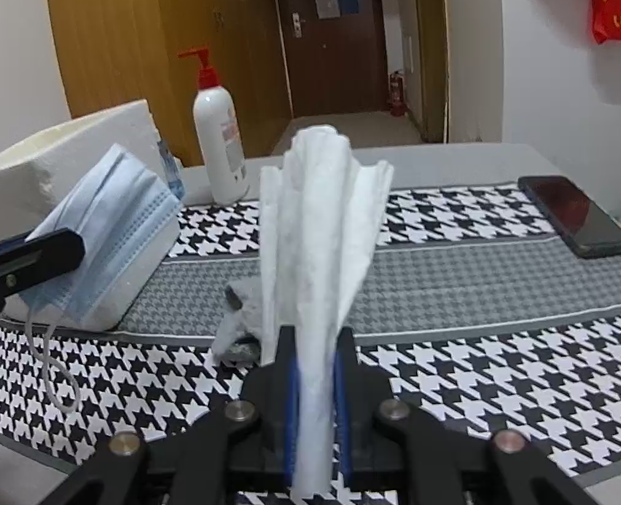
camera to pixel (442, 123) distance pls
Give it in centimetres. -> 262.0 cm.
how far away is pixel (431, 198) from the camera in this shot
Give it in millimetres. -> 414 mm.
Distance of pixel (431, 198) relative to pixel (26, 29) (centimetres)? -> 171.6 cm.
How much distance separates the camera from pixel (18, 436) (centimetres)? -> 19.4 cm.
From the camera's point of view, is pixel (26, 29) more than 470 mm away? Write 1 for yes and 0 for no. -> 1
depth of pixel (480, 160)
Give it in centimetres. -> 49.0 cm.
